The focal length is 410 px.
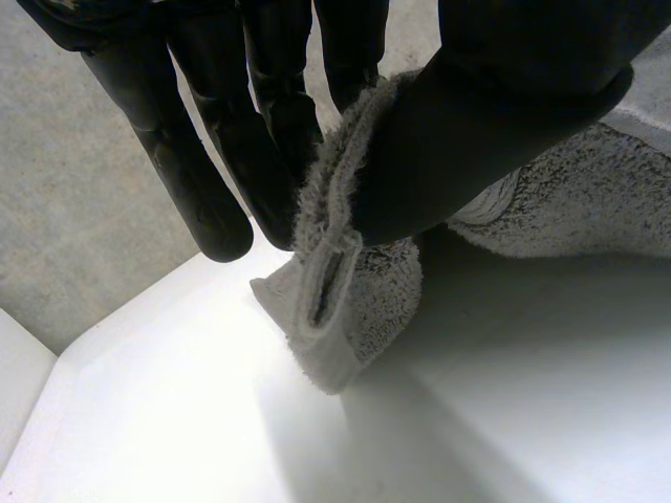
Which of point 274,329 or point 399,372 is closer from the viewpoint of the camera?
point 399,372

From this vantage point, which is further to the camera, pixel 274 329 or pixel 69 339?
pixel 69 339

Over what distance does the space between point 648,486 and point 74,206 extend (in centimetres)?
70.1

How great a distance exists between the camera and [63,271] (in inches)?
24.71

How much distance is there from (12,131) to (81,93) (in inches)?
4.08

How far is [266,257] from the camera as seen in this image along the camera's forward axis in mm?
504

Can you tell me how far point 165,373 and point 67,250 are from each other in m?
0.355

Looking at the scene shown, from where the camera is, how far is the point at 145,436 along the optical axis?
32.5cm

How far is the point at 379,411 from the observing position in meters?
0.225

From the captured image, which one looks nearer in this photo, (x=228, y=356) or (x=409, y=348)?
(x=409, y=348)

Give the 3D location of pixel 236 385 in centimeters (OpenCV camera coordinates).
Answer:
(-7.7, 10.1, 31.7)

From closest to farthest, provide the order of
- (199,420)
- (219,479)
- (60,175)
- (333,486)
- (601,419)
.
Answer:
(601,419) → (333,486) → (219,479) → (199,420) → (60,175)

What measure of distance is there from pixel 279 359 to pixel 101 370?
299 mm

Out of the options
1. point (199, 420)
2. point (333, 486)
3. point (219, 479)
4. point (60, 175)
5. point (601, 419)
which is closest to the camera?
point (601, 419)

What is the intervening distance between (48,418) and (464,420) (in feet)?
1.560

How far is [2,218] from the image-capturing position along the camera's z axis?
58.1 centimetres

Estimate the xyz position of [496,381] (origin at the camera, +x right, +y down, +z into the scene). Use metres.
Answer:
(0.079, 0.062, 0.201)

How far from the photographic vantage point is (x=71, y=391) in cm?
48.6

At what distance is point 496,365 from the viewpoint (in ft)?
0.684

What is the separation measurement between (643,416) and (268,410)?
0.205 m

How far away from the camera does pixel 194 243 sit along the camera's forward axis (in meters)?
0.688

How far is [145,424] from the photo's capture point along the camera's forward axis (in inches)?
13.36

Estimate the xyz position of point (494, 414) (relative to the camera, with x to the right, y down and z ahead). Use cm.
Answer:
(7.3, 7.4, 18.9)
